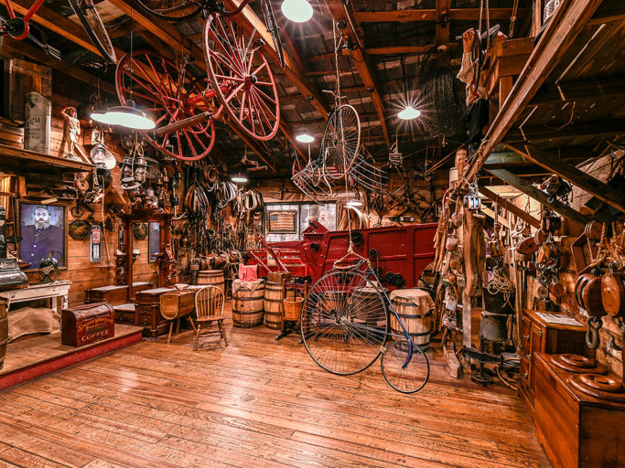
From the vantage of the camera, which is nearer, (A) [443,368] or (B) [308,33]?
(A) [443,368]

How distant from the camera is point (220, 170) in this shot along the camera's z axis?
9.58 metres

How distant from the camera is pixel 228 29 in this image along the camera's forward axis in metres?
4.65

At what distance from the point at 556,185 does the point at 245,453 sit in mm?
3712

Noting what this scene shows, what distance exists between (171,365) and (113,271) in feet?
10.7

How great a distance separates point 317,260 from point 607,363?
13.4 ft

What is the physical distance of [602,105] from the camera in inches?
64.2

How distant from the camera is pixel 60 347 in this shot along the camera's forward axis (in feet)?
13.3

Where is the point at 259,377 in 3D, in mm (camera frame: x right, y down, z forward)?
(-659, 1821, 3514)

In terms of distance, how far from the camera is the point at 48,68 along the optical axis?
4844 mm

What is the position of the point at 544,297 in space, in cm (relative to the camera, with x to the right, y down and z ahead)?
(271, 74, 302)

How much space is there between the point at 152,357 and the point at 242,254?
5.30 m

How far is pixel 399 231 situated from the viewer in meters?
4.70

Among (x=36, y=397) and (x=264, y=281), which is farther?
(x=264, y=281)

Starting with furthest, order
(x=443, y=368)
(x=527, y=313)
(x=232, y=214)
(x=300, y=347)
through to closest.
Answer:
(x=232, y=214)
(x=300, y=347)
(x=443, y=368)
(x=527, y=313)

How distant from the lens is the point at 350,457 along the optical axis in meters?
2.16

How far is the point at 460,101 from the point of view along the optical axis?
335cm

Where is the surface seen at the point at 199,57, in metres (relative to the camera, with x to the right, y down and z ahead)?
(-1.95, -3.11, 4.92)

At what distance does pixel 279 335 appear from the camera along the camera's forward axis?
4.87 m

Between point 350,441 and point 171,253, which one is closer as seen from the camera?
point 350,441

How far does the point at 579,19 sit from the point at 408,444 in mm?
2844

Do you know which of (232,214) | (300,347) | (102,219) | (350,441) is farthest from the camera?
(232,214)

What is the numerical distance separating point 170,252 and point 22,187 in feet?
7.90
